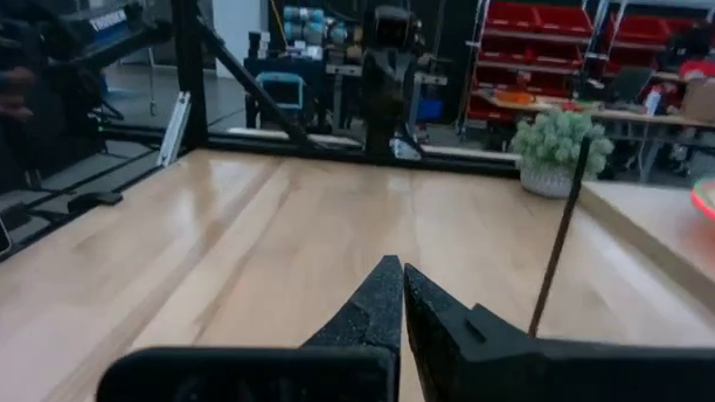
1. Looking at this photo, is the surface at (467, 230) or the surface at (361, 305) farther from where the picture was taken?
the surface at (467, 230)
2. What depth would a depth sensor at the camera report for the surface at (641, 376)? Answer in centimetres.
3.6 cm
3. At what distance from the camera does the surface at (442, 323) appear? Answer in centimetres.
6.7 cm
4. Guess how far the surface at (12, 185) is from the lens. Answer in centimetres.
241.4 cm
